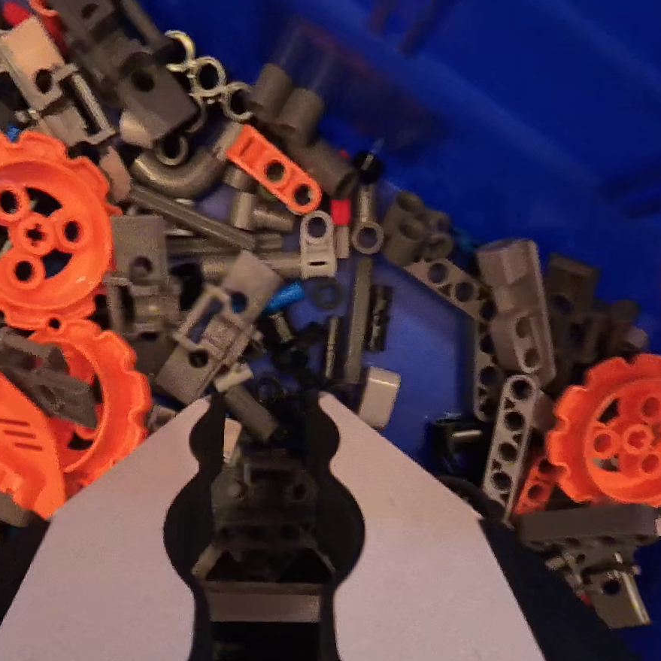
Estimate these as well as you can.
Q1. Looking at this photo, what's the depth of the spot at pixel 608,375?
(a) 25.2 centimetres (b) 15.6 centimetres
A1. b

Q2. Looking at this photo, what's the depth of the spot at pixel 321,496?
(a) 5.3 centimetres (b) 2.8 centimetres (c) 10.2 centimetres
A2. c

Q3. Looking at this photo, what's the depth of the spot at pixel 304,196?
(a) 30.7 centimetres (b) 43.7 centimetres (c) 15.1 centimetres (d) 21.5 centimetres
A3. c

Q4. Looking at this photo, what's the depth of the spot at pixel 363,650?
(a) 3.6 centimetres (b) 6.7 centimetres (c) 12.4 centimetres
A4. b

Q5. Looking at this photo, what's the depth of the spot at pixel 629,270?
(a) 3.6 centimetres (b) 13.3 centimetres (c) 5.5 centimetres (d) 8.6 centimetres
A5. b

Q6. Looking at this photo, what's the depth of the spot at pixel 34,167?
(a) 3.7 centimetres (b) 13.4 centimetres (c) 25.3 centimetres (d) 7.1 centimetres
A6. b

